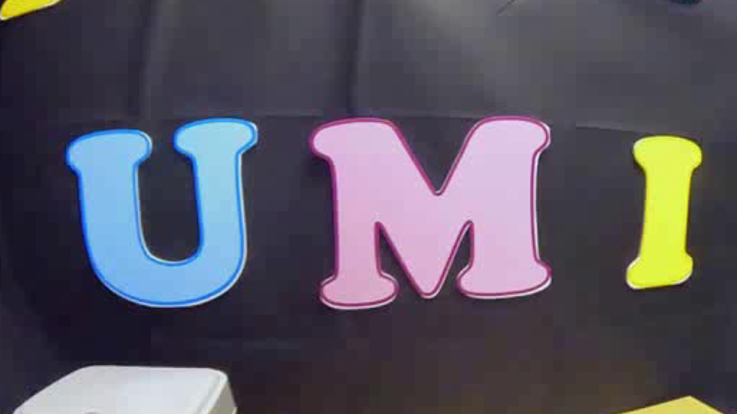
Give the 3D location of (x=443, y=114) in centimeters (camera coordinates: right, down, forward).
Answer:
(11.2, -16.5, 69.9)

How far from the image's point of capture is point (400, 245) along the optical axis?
697 mm

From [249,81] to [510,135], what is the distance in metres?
0.434

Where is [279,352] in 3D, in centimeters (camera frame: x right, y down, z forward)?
(-15.6, 26.5, 71.4)

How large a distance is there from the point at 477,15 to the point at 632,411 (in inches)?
35.17

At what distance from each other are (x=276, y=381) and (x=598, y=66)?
0.828 metres

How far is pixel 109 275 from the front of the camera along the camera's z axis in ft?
2.261

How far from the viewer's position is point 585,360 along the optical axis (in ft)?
2.292

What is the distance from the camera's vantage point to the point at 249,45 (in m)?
0.707

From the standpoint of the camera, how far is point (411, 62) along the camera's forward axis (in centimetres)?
70.4

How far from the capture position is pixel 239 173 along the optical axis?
708mm

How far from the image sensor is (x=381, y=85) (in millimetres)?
705

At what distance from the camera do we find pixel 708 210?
687 mm

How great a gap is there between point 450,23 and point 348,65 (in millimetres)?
185

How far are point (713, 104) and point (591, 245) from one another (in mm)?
425

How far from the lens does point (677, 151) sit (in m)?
0.692

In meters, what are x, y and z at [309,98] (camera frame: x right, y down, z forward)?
(-0.099, -0.193, 0.712)

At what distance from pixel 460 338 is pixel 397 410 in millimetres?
187
